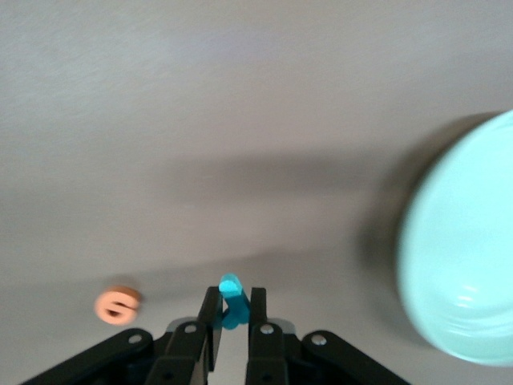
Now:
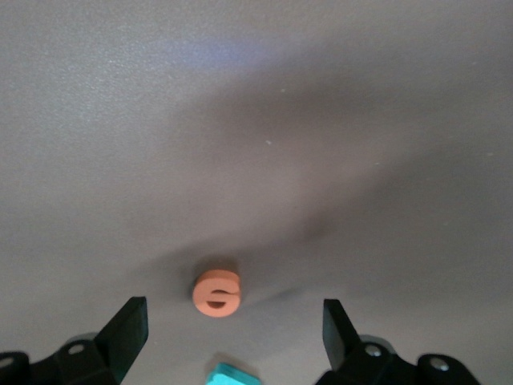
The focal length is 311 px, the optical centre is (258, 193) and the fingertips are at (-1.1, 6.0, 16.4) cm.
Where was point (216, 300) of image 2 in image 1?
[114, 309]
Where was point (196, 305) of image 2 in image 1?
[97, 311]
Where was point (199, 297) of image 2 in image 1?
[100, 304]
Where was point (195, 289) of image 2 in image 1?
[99, 297]
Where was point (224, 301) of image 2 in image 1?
[120, 311]
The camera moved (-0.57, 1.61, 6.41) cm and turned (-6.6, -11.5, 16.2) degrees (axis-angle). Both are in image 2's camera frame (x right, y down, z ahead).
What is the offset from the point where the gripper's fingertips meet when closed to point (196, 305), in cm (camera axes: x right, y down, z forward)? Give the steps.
Match in image 1: (97, 311)
Lens distortion: small, but there's too little parallax to triangulate reliably
Depth ~ 16.5 cm
Right of the camera = (x - centre x) * depth / focal length = (196 - 258) * 16.5 / 311 = -3.3 cm
Down from the camera = (y - centre y) * depth / focal length = (305 - 193) * 16.5 / 311 = 5.9 cm
Offset = (right, down, depth) - fingertips = (-3.3, 5.9, 16.5) - (-1.1, 6.0, 16.4) = (-2.2, -0.1, 0.1) cm
Between the fingers? maybe
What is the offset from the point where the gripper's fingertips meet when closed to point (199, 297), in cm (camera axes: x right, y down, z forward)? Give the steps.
Match in image 1: (100, 304)
Lens distortion: small, but there's too little parallax to triangulate reliably
Depth ~ 16.4 cm
Right of the camera = (x - centre x) * depth / focal length = (199 - 258) * 16.4 / 311 = -3.1 cm
Down from the camera = (y - centre y) * depth / focal length = (297 - 193) * 16.4 / 311 = 5.5 cm
Offset = (right, down, depth) - fingertips = (-3.1, 5.5, 16.4) - (-1.1, 6.0, 16.4) = (-2.0, -0.5, 0.0) cm
Between the fingers? maybe
